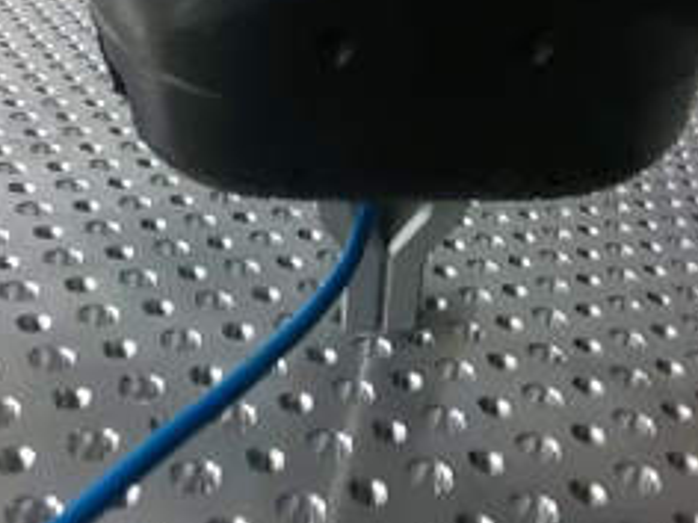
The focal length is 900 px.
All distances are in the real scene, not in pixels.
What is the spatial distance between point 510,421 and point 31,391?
0.099m

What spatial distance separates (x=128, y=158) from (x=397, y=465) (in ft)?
0.511

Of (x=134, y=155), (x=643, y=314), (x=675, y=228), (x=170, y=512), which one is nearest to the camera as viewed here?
(x=170, y=512)

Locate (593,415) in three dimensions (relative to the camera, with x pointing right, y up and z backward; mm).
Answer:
(54, -34, -202)

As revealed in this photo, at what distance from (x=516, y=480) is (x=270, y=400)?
51 millimetres

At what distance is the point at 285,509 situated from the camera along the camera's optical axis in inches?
6.22

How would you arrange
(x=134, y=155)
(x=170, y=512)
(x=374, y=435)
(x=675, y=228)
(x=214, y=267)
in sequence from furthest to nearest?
(x=675, y=228), (x=134, y=155), (x=214, y=267), (x=374, y=435), (x=170, y=512)

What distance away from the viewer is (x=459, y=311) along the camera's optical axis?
0.234m

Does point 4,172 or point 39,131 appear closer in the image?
point 4,172

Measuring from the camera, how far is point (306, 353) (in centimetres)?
20.4

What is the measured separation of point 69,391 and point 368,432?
0.060m

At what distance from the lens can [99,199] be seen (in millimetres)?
254

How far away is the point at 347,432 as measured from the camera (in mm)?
179

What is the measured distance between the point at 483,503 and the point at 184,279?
0.094m

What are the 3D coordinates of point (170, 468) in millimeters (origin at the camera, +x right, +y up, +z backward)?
(-32, -37, -161)

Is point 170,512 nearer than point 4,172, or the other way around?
point 170,512

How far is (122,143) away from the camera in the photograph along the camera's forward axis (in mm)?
297

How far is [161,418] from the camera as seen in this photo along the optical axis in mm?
173

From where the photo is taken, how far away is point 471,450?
0.599 ft

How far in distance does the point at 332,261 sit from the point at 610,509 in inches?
4.06

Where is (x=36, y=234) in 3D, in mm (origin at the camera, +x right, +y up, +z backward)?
(-82, 7, -232)

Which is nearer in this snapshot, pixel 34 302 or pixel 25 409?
pixel 25 409

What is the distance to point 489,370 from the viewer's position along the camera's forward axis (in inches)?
8.31
